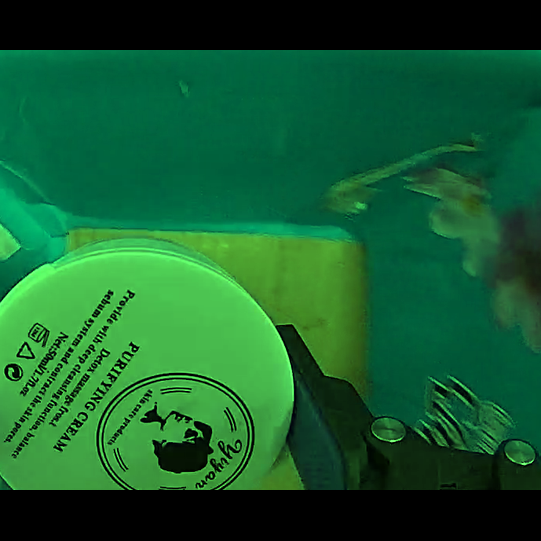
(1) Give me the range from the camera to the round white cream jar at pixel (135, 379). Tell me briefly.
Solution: The depth of the round white cream jar at pixel (135, 379) is 8.9 cm.
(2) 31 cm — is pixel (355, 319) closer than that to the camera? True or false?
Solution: True.
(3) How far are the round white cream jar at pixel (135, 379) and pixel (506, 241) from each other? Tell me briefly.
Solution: Straight-line distance, the round white cream jar at pixel (135, 379) to pixel (506, 241): 12.3 cm.
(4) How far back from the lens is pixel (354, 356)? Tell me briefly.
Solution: From where the picture was taken, pixel (354, 356) is about 21.5 cm away.
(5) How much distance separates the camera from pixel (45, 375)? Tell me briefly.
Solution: Along the camera's viewing axis, pixel (45, 375) is 8.6 cm out.
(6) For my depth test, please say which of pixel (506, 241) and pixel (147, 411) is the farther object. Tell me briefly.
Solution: Of the two, pixel (506, 241) and pixel (147, 411), the farther is pixel (506, 241).
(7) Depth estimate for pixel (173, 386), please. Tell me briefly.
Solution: Pixel (173, 386) lies at roughly 9.0 cm from the camera.
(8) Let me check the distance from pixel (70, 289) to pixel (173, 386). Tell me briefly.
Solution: The segment joining pixel (70, 289) and pixel (173, 386) has a length of 2.7 cm.
